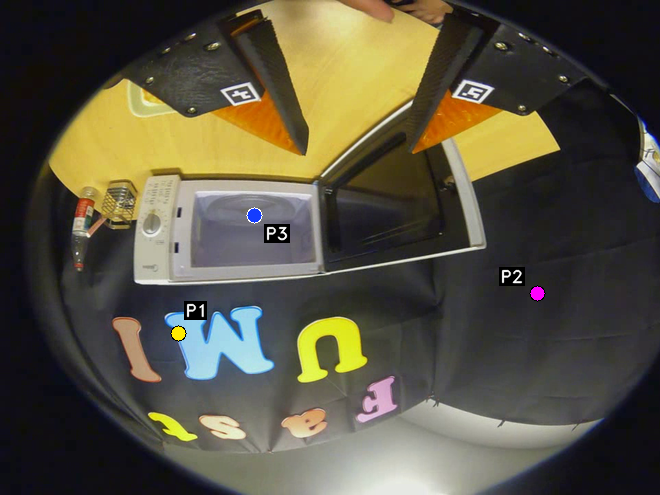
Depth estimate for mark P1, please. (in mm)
~569 mm
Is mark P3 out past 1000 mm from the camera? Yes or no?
No
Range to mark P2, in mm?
~581 mm
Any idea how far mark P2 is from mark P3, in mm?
~1054 mm
